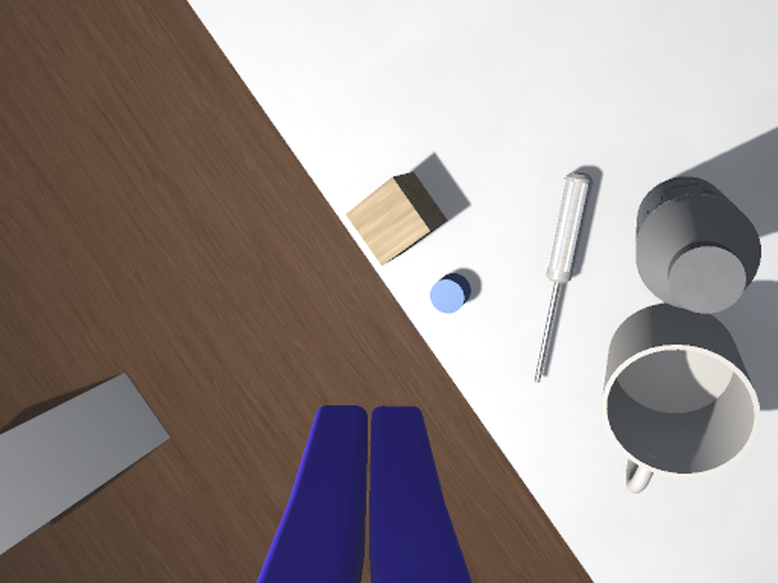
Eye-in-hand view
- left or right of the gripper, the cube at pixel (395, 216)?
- right
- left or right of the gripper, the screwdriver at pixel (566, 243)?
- right
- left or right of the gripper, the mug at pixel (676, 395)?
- right
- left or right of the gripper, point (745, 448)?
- right
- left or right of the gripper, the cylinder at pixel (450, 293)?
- right
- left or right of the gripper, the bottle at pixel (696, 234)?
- right
